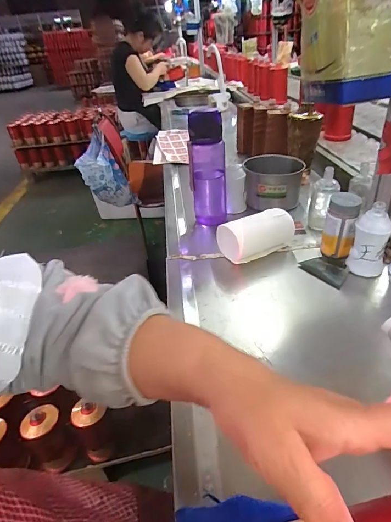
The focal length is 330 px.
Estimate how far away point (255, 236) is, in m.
0.593
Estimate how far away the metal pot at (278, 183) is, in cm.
78.5
